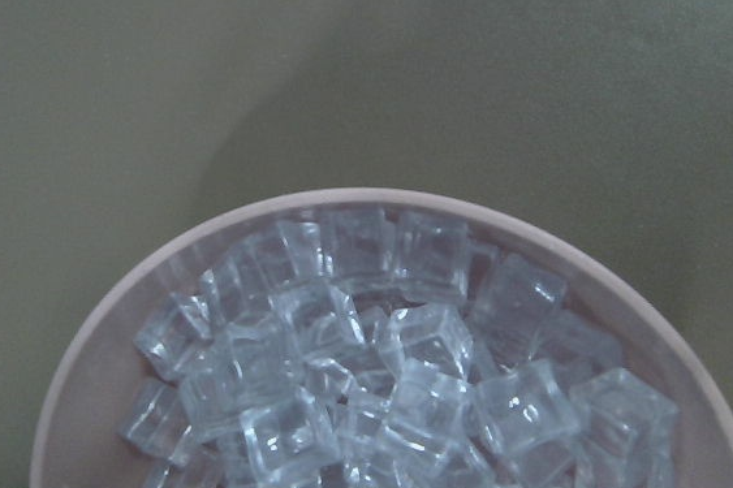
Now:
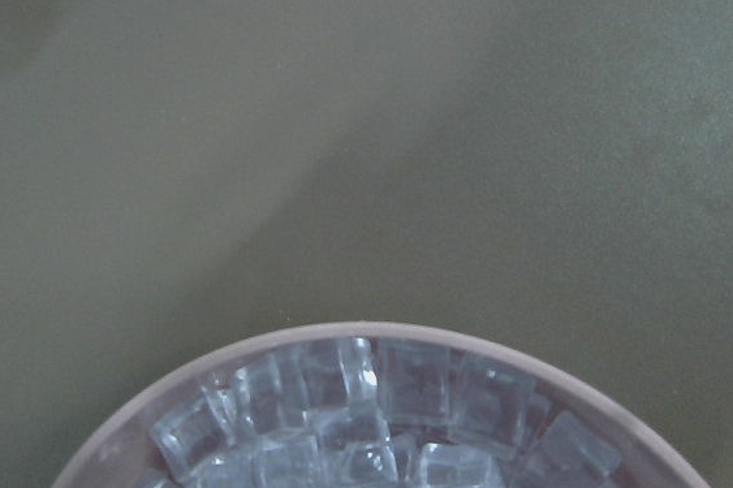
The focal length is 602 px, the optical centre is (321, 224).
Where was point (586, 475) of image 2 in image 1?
[539, 309]
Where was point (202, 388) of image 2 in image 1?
[171, 294]
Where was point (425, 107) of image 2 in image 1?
out of view
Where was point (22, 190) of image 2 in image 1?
out of view
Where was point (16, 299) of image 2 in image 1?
[15, 260]
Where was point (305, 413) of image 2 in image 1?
[270, 297]
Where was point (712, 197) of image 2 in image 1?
[651, 26]
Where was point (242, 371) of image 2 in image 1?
[209, 274]
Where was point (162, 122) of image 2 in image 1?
[107, 66]
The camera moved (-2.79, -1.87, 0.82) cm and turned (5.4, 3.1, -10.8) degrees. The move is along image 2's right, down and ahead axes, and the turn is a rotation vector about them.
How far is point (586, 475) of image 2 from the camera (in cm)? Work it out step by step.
Match in image 1: (539, 309)
Lens distortion: small
Without the rotation = (539, 309) rotated by (-5.4, -3.1, 10.8) degrees = (482, 402)
Disparity in x = 482 - 586 = -104 px
Pixels from centre = 482 - 321 = 161 px
Depth = (focal length * move right - pixels from centre * move ahead) / disparity = (602 * (-2.79) - 161 * 0.82) / (-104) = (-1679.58 - 132.02) / (-104) = -1811.6 / (-104) = 17.4 cm
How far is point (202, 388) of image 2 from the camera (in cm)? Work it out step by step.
Match in image 1: (171, 294)
Lens distortion: small
Without the rotation = (171, 294) rotated by (-5.4, -3.1, 10.8) degrees = (118, 320)
Disparity in x = 118 - 202 = -84 px
Pixels from centre = 118 - 321 = -203 px
Depth = (focal length * move right - pixels from centre * move ahead) / disparity = (602 * (-2.79) - (-203) * 0.82) / (-84) = (-1679.58 - (-166.46)) / (-84) = -1513.12 / (-84) = 18.0 cm
